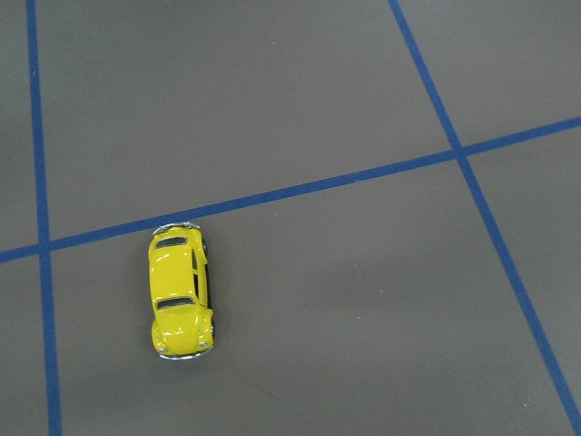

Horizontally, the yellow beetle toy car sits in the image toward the left.
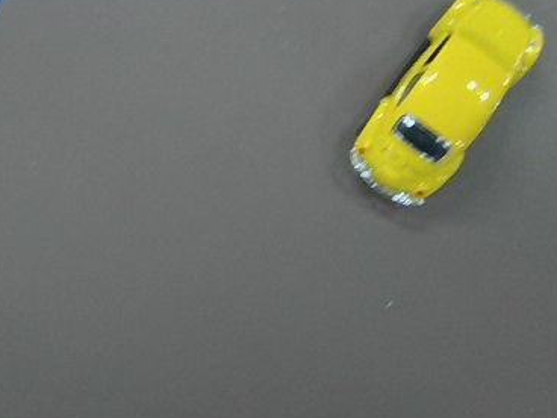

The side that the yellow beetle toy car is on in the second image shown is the right.
